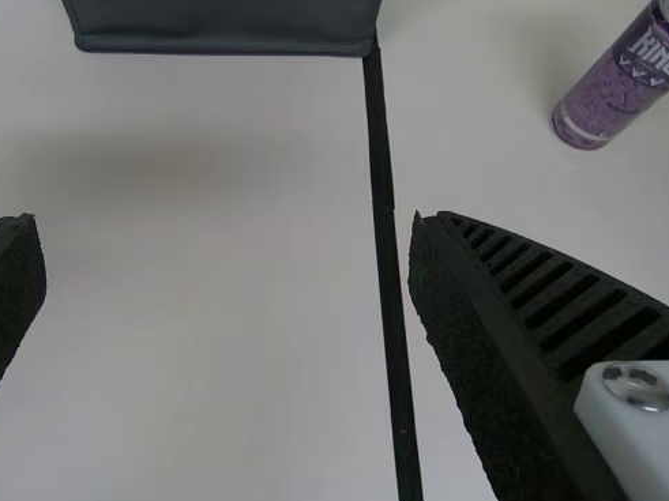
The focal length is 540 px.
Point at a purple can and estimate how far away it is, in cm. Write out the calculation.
Location: (656, 52)
Edge pixels: (614, 45), (663, 94)
Span in the image = sqrt((663 - 614)^2 + (94 - 45)^2) = 69 px
True span ≈ 5.3 cm
Distance from the camera = focal length * true span / span in the image = 540 * 5.3 / 69 = 41.5 cm
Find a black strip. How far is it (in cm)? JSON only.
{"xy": [375, 89], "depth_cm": 52.6}
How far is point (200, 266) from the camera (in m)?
0.450
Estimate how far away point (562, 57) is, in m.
0.547
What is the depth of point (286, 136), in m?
0.502
